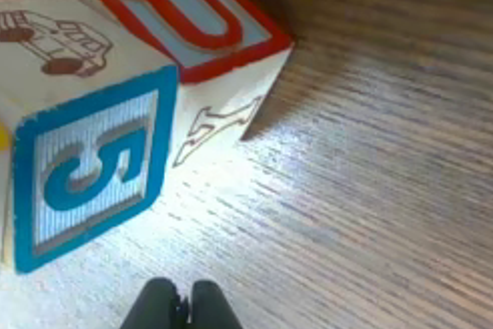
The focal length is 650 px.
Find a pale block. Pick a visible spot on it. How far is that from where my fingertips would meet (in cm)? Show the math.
Where the fingertips would meet: pixel (177, 311), depth ≈ 9.5 cm
Pale block: pixel (71, 77), depth ≈ 9.4 cm
Forward = object depth − fingertip depth = 9.4 − 9.5 = -0.1 cm
Right of the fingertips ≈ -1.5 cm
Down from the fingertips ≈ -3.4 cm
Straight-line distance = √(forward² + right² + down²) = √((-0.1)² + (-1.5)² + (-3.4)²) = 3.7 cm
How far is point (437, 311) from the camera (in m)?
0.117
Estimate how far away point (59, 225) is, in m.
0.099
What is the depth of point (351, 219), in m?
0.126
